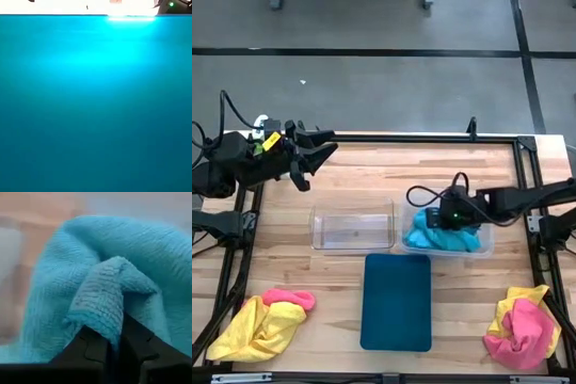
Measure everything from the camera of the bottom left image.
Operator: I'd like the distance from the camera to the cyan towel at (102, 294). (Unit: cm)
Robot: Close to 8.8 cm.
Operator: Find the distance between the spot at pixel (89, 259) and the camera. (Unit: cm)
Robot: I'd estimate 11.8 cm.
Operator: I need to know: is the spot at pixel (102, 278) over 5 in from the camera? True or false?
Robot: false
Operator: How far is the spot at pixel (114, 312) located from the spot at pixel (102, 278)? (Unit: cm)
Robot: About 1.7 cm apart.
